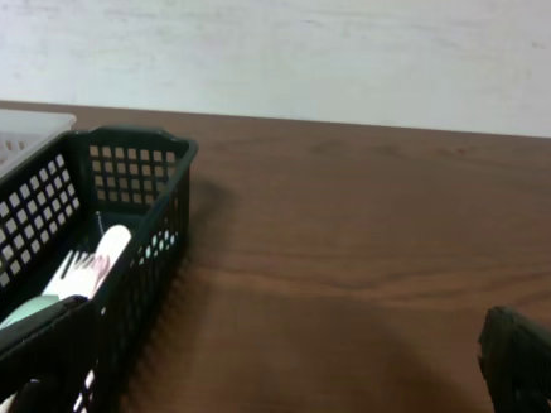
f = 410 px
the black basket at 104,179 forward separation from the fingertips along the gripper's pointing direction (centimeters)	27.3
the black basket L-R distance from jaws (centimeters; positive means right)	-17.1
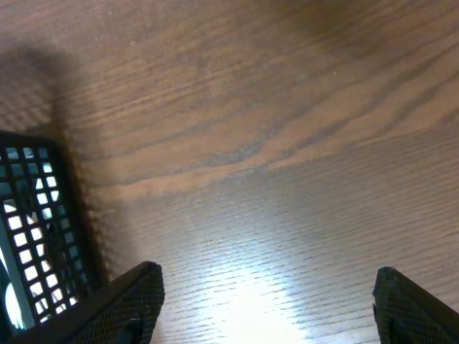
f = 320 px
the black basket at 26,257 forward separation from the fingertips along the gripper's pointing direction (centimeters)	10.3
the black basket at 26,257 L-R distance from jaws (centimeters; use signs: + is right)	-17.0
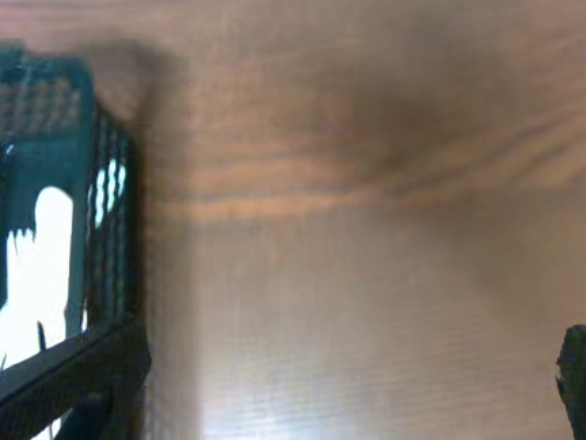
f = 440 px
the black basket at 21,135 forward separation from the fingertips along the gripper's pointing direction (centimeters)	23.5
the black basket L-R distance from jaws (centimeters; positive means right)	-24.3
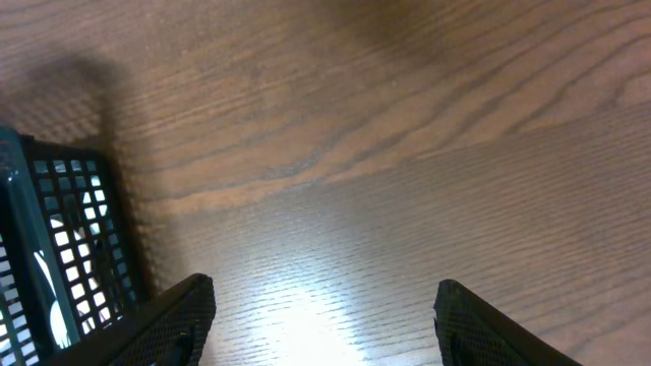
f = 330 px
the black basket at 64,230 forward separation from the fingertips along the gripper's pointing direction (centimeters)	11.1
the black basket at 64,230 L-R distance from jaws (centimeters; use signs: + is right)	-17.2
